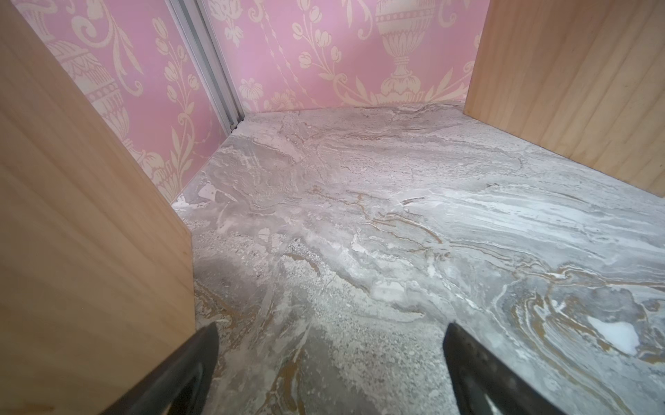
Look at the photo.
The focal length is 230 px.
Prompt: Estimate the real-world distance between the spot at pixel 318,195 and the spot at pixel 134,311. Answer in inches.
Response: roughly 6.8 inches

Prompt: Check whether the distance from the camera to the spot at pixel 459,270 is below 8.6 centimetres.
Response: no

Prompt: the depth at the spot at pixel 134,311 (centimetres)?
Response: roughly 11.9 centimetres

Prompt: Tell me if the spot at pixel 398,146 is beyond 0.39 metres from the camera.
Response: no

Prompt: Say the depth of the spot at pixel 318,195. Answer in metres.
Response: roughly 0.254 metres

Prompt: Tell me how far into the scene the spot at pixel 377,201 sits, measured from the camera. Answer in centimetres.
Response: roughly 23.7 centimetres

